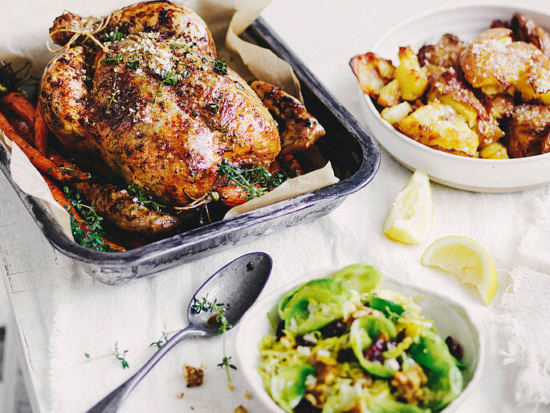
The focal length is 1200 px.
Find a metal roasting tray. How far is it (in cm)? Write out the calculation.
Location: (225, 231)
Edges: (23, 203), (377, 157)
Span in pixels = sqrt((377 - 23)**2 + (203 - 157)**2) = 357 px
Physical span ~ 25.2 cm
Distance = focal length * physical span / span in pixels = 1200 * 25.2 / 357 = 84.7 cm
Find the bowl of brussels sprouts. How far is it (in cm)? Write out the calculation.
Location: (360, 356)
Edges: (238, 351), (481, 363)
Span in pixels = sqrt((481 - 238)**2 + (363 - 351)**2) = 243 px
Physical span ~ 15.4 cm
Distance = focal length * physical span / span in pixels = 1200 * 15.4 / 243 = 76.0 cm
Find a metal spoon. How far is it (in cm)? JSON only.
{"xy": [201, 321], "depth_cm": 83.3}
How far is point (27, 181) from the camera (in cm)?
82.5
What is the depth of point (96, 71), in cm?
91.8
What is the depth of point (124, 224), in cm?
84.8
